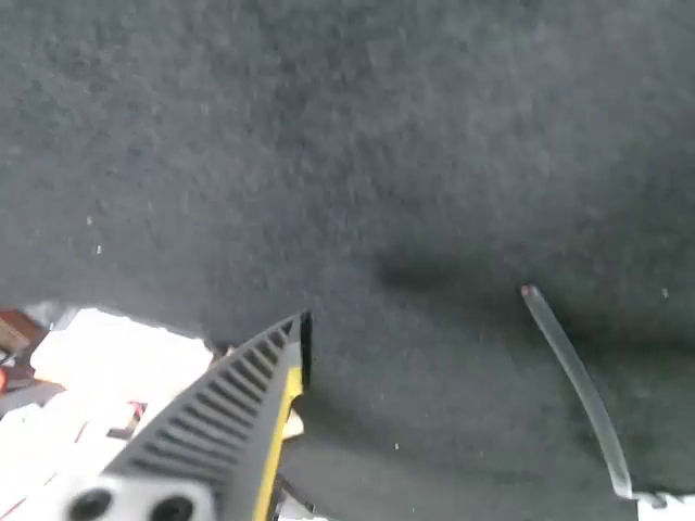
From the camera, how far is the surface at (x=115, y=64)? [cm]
11.4
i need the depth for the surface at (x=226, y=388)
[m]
0.102
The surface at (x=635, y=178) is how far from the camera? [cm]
10.2
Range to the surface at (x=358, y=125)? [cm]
11.0
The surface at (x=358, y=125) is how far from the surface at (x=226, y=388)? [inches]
2.5
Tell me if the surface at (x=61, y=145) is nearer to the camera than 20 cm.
yes
